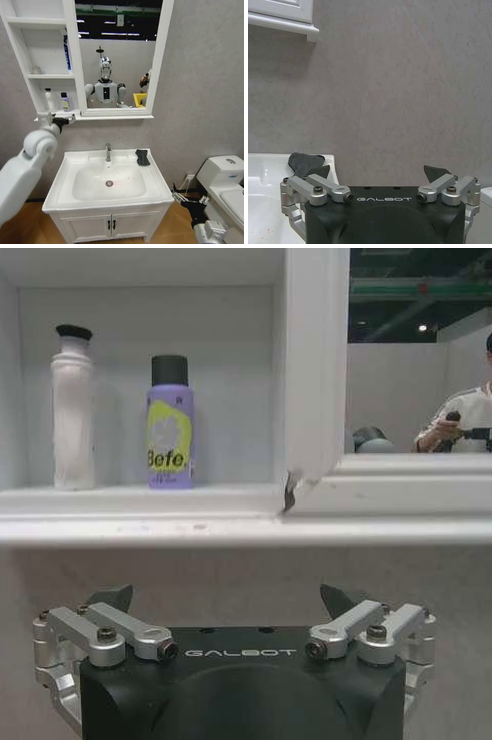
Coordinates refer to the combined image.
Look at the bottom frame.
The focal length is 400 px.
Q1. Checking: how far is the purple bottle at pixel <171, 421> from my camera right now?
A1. 36.5 centimeters or so.

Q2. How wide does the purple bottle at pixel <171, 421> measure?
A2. 4.2 centimeters or so.

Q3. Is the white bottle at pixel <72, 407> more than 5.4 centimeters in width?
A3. no

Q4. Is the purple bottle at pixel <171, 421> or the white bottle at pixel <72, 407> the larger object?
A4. Probably the white bottle.

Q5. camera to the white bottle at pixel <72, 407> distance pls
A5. It's 36.0 centimeters away.

